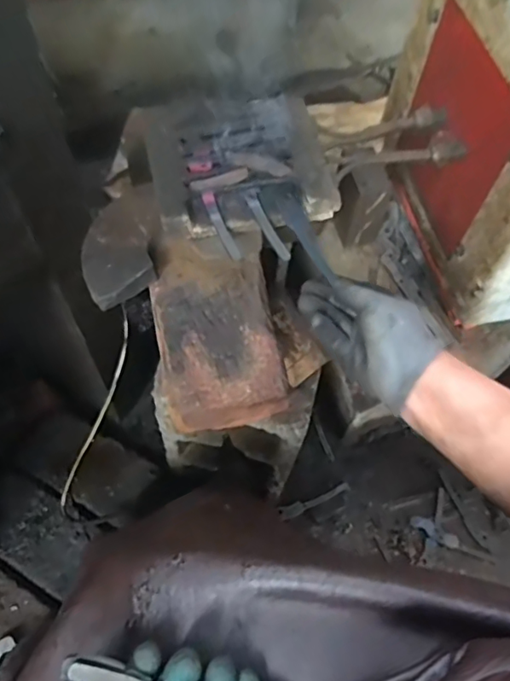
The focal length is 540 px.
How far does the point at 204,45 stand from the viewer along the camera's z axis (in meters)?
1.287

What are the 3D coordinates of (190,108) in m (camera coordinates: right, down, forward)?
(-0.162, -0.581, 1.344)

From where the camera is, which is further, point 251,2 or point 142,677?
point 251,2

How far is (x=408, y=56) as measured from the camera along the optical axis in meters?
0.662

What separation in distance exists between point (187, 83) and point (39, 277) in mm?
908

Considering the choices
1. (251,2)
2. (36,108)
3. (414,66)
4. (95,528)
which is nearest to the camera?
(36,108)

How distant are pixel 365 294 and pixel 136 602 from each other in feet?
0.987

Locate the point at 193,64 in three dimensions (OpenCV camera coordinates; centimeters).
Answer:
(-15.0, -67.0, 130.0)

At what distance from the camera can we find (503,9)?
476 millimetres

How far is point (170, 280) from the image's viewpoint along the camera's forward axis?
56.4 centimetres

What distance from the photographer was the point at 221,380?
20.23 inches

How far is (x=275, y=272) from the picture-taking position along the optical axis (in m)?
0.824

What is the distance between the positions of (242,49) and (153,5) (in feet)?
0.759

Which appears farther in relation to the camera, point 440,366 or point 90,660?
point 440,366

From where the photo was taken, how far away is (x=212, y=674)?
1.131ft

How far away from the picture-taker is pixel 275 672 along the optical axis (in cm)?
37.8

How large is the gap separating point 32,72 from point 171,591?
46.1 cm

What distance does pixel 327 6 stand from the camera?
1.281 metres

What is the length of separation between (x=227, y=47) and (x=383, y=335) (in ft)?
3.727

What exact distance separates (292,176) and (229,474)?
0.456 meters

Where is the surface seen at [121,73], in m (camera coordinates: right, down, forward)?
(-0.309, -0.616, 1.239)

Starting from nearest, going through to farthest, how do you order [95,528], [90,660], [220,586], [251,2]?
[90,660] → [220,586] → [95,528] → [251,2]

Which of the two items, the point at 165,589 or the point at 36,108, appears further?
the point at 36,108
